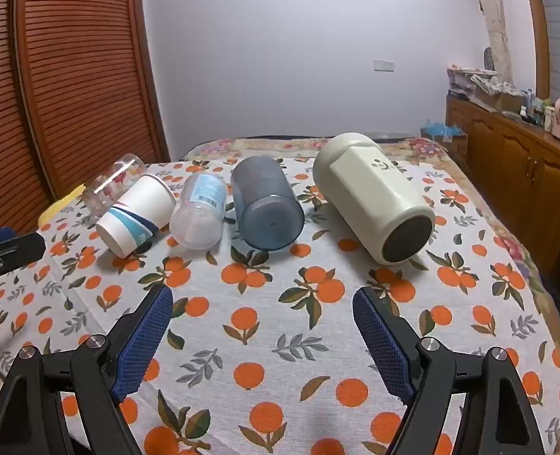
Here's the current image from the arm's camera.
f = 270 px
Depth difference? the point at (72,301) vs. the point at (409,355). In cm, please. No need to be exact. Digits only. 14
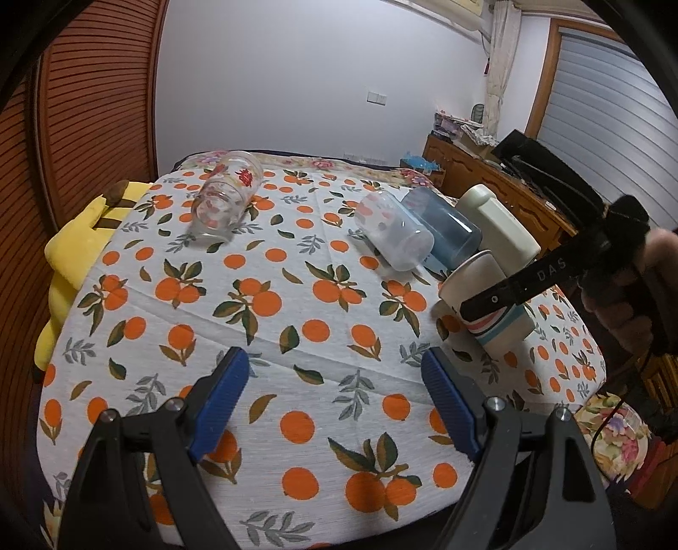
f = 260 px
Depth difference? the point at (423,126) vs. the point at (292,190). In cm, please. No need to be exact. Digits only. 162
